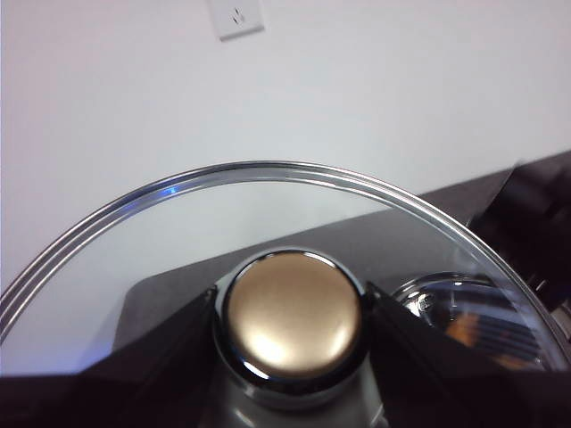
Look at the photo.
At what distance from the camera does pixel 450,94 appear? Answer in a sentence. The camera sees pixel 450,94 at a depth of 90.2 centimetres.
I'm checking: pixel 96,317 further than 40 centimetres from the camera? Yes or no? yes
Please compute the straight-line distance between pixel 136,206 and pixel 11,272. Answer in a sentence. Taking depth into account, pixel 136,206 and pixel 11,272 are 77.3 centimetres apart.
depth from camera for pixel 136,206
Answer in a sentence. Along the camera's viewing axis, pixel 136,206 is 20.2 centimetres out.
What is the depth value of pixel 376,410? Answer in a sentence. Along the camera's viewing axis, pixel 376,410 is 13.0 centimetres out.
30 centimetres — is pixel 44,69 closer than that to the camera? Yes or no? no
